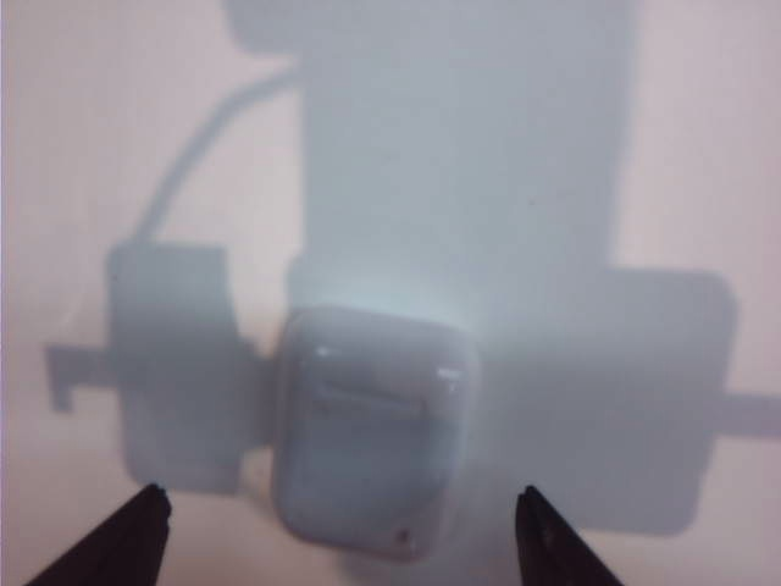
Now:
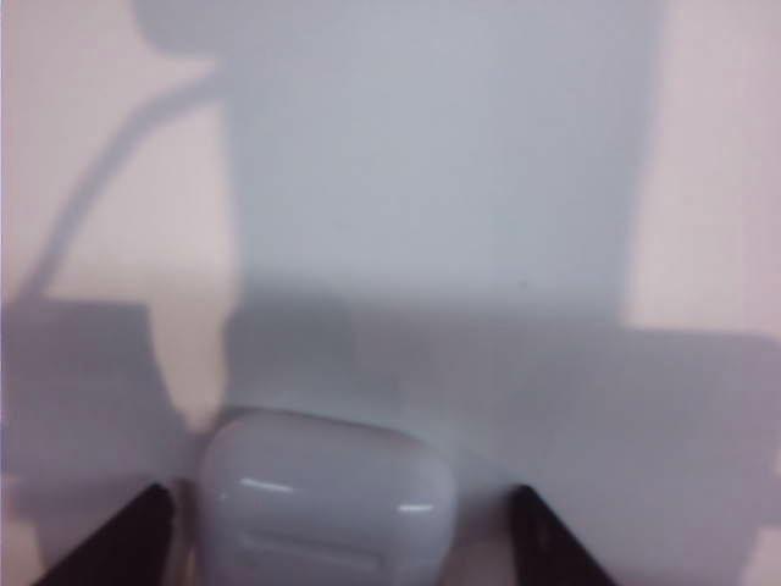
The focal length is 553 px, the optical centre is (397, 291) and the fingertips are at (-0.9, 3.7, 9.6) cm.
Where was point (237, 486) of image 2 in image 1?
[313, 354]
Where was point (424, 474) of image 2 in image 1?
[451, 347]
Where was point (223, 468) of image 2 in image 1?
[302, 341]
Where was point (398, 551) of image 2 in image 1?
[437, 398]
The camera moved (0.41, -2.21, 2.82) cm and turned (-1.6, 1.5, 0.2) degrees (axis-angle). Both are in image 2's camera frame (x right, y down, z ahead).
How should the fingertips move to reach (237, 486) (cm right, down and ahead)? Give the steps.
Match in image 1: (313, 354)
Lens distortion: small
Without the rotation = (313, 354) rotated by (1.6, -1.5, -0.2) degrees = (299, 339)
Parallax in y = 339 - 486 = -147 px
Pixels from centre = 339 - 291 = 48 px
Depth = (focal length · move down - pixels from centre · move ahead) / parallax = (553 · (-2.21) - 48 · 2.82) / (-147) = (-1222.13 - 135.36) / (-147) = -1357.49 / (-147) = 9.2 cm
Right of the camera = (x - centre x) · depth / focal length = (237 - 397) · 9.2 / 553 = -2.7 cm
Down from the camera = (y - centre y) · depth / focal length = (486 - 291) · 9.2 / 553 = 3.2 cm
From the fingertips = (right, down, depth) - fingertips = (-2.7, 3.2, 9.2) - (-0.9, 3.7, 9.6) = (-1.8, -0.5, -0.4) cm
Is that point where the fingertips would close? yes
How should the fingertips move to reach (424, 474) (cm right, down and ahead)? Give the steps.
Match in image 1: (451, 347)
Lens distortion: small
Without the rotation = (451, 347) rotated by (1.6, -1.5, -0.2) degrees = (436, 331)
Parallax in y = 331 - 474 = -143 px
Pixels from centre = 331 - 291 = 40 px
Depth = (focal length · move down - pixels from centre · move ahead) / parallax = (553 · (-2.21) - 40 · 2.82) / (-143) = (-1222.13 - 112.8) / (-143) = -1334.93 / (-143) = 9.3 cm
Right of the camera = (x - centre x) · depth / focal length = (424 - 397) · 9.3 / 553 = 0.5 cm
Down from the camera = (y - centre y) · depth / focal length = (474 - 291) · 9.3 / 553 = 3.1 cm
From the fingertips = (right, down, depth) - fingertips = (0.5, 3.1, 9.3) - (-0.9, 3.7, 9.6) = (1.4, -0.6, -0.3) cm
Is that point where the fingertips would close? yes
